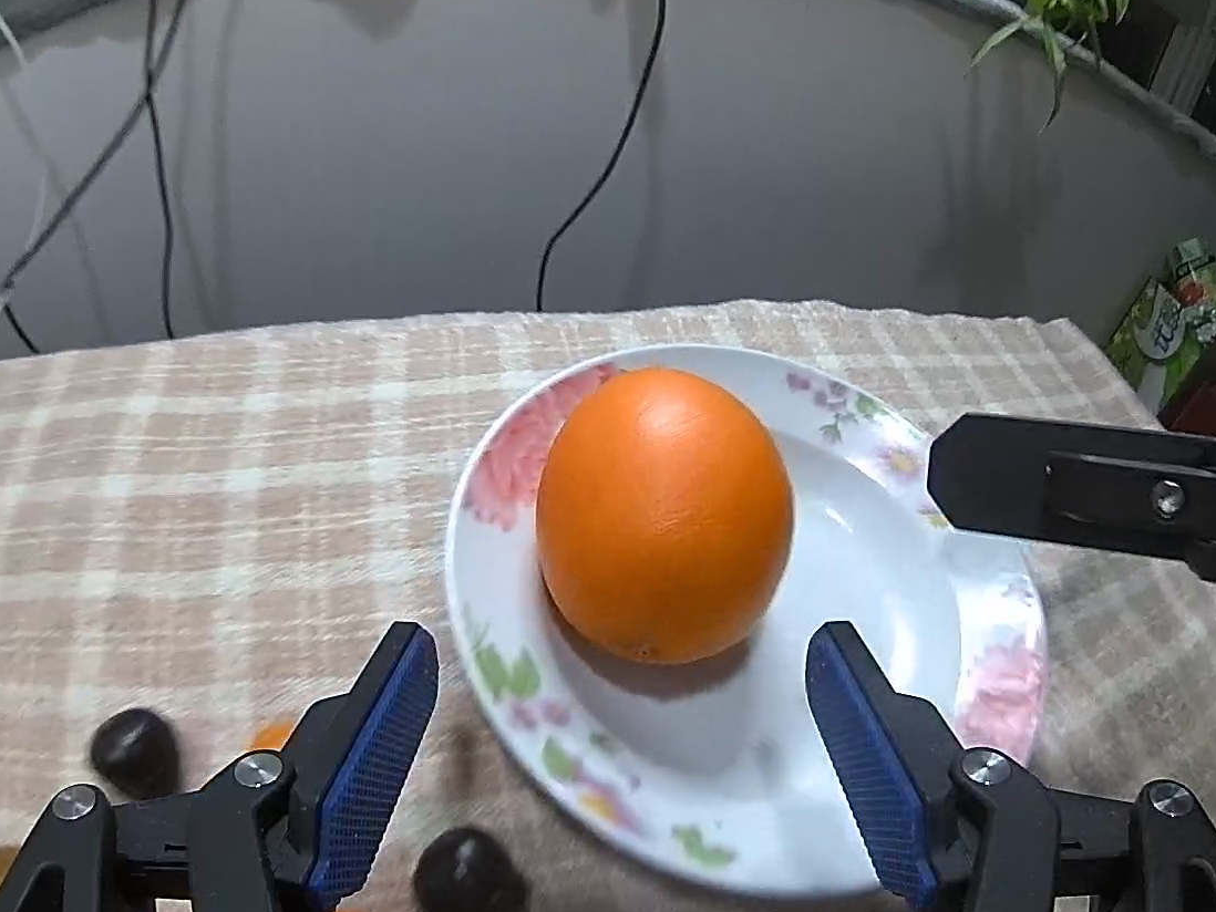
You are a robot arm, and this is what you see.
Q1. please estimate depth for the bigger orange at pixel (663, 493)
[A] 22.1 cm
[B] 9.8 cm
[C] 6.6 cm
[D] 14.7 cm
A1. D

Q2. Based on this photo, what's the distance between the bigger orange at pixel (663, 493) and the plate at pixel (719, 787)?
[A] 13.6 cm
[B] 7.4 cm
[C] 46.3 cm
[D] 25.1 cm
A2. B

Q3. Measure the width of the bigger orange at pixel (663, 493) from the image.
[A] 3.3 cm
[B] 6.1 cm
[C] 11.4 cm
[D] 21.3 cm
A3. B

